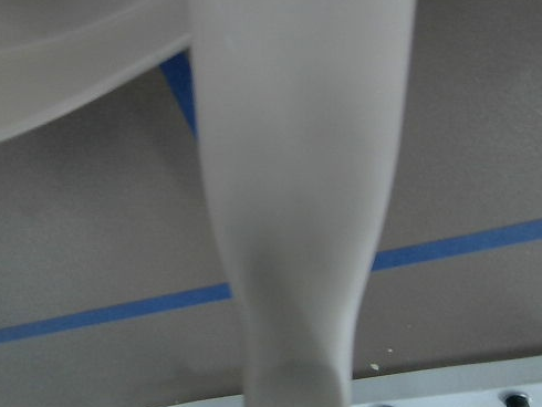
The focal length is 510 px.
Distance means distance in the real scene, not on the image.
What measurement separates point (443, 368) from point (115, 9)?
8.62 inches

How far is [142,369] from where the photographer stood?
0.277 metres

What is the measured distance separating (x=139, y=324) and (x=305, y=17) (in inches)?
6.97

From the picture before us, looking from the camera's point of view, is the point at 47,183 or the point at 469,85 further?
the point at 47,183

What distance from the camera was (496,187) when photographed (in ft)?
0.628

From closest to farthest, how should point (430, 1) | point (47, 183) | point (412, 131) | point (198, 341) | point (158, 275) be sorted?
point (430, 1) → point (412, 131) → point (47, 183) → point (158, 275) → point (198, 341)

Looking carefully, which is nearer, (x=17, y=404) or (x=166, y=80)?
(x=166, y=80)

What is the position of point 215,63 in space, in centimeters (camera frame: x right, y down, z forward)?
(-1.6, -4.0, 14.6)

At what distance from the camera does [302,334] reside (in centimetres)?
16.5

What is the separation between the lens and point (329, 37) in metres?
0.141

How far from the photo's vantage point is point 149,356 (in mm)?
270

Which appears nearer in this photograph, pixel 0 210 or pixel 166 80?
pixel 166 80

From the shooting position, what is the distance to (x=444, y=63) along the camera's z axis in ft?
0.534

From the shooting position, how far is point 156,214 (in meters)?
0.208

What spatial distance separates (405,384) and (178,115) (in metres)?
0.174

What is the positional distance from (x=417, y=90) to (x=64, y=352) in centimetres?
22.3

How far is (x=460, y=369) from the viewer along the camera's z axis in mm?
255

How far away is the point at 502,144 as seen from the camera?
0.180 metres

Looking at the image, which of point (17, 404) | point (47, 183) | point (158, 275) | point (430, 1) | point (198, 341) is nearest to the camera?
point (430, 1)

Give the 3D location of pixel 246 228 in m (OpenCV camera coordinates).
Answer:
(-0.008, 0.008, 0.158)

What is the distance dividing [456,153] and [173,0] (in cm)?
10.9

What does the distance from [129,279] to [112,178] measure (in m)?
0.057

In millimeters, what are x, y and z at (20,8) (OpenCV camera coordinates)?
(-79, -62, 155)
